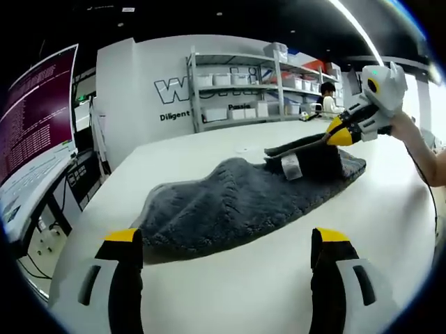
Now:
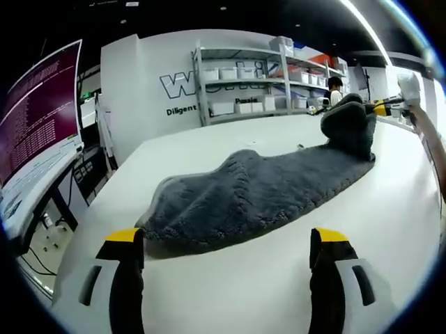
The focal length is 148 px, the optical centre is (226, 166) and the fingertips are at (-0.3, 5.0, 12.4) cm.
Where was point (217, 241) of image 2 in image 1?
[204, 247]
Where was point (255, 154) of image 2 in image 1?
[244, 162]
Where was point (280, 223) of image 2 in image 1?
[266, 231]
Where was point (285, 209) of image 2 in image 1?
[271, 217]
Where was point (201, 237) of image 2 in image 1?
[189, 244]
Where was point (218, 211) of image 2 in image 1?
[207, 218]
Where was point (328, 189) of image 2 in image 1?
[316, 196]
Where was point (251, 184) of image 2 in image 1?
[240, 192]
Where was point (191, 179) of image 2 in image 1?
[182, 187]
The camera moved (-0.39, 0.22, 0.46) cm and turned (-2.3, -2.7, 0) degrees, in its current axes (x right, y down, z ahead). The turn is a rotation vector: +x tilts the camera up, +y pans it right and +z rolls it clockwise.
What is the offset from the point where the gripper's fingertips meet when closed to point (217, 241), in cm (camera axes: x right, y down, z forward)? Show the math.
In image 1: (204, 247)
Lens distortion: too large to triangulate
Depth by eye: about 13.5 cm
Right of the camera: about -0.9 cm
Down from the camera: about 7.5 cm
Offset = (right, down, depth) - fingertips = (-0.9, 7.5, 13.5) - (-0.3, 5.0, 12.4) = (-0.6, 2.5, 1.1) cm
Is that point where the fingertips would close? no
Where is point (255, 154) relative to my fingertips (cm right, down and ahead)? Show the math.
In image 1: (244, 162)
Lens distortion: small
Corrected for the turn = (244, 162) rotated by (2.3, 2.7, 0) degrees = (251, 156)
Disparity in x = 251 - 255 = -4 px, too small to triangulate
Depth by eye: about 26.5 cm
Right of the camera = (x - centre x) * depth / focal length = (255 - 226) * 26.5 / 148 = 5.2 cm
Down from the camera = (y - centre y) * depth / focal length = (154 - 166) * 26.5 / 148 = -2.1 cm
Offset = (right, down, depth) - fingertips = (5.2, -2.1, 26.5) - (-0.3, 5.0, 12.4) = (5.5, -7.1, 14.1) cm
Is that point where the fingertips would close? no
